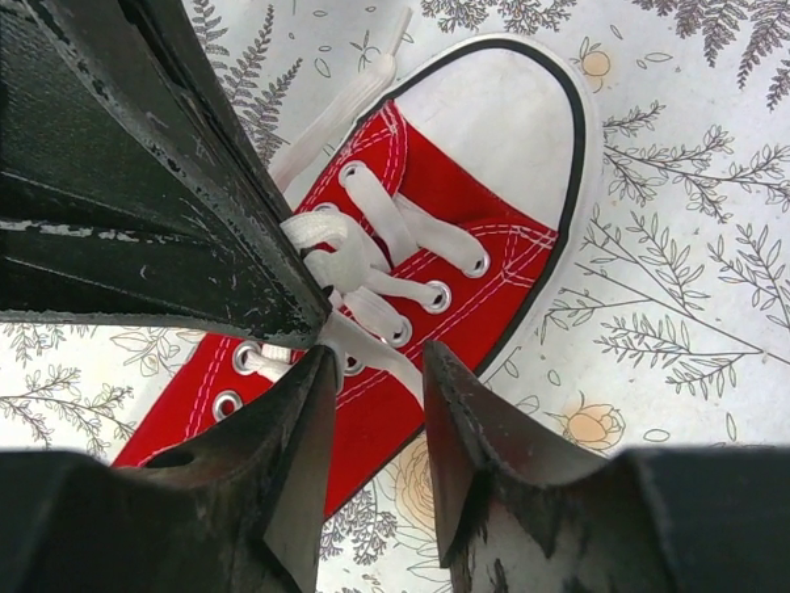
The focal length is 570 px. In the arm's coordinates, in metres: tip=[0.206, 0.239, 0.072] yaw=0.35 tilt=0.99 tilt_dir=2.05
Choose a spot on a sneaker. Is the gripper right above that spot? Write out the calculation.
Sneaker: at (438, 218)
Spot straight below the gripper: (379, 354)
Error right in the image ≈ 0.014 m
Error up in the image ≈ 0.041 m
Image right, in the arm's axes = (cos(yaw), sin(yaw)) = (cos(0.35), sin(0.35)) = (0.939, 0.343)
Image up, in the arm's axes = (-sin(yaw), cos(yaw)) = (-0.343, 0.939)
Move = error right × image right + error up × image up = 0.014 × (0.939, 0.343) + 0.041 × (-0.343, 0.939) = (-0.001, 0.043) m
Goal = tip + move = (0.206, 0.239) + (-0.001, 0.043) = (0.205, 0.282) m
Distance to move = √((-0.001)² + 0.043²) = 0.043 m
Lined up (within 0.02 m)? 0.043 ≥ 0.02, so no
